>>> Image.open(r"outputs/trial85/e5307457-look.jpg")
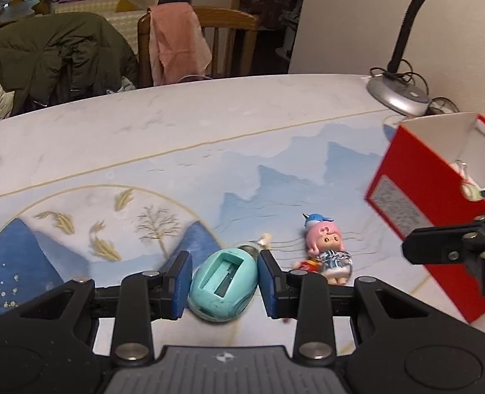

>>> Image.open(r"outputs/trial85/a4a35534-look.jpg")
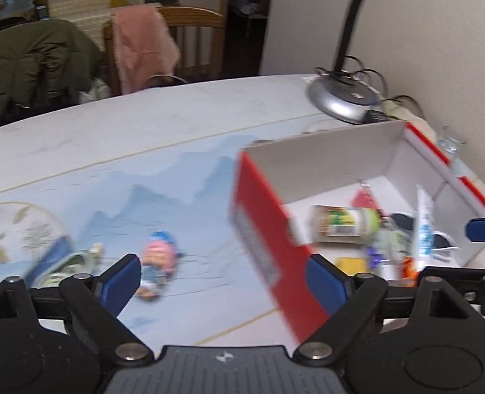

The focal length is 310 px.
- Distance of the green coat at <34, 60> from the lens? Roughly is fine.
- about 0.89 m
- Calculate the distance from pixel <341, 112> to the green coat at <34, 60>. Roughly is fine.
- about 1.05 m
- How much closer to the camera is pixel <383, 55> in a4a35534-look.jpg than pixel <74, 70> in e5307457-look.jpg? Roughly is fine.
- 0.18 m
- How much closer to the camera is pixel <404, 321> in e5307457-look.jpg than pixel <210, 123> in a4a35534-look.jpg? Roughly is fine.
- 0.45 m
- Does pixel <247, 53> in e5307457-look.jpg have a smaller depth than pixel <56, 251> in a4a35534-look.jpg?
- no
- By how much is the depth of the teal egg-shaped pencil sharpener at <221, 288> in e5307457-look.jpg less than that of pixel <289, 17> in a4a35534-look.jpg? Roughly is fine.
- 0.84 m
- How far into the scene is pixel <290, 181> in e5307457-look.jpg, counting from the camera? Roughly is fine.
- about 0.37 m
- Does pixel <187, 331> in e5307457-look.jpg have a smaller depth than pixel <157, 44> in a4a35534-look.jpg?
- yes
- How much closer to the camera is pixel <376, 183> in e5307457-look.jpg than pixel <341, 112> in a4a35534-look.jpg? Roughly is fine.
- 0.24 m
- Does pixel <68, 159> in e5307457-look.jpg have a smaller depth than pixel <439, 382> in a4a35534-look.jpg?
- no
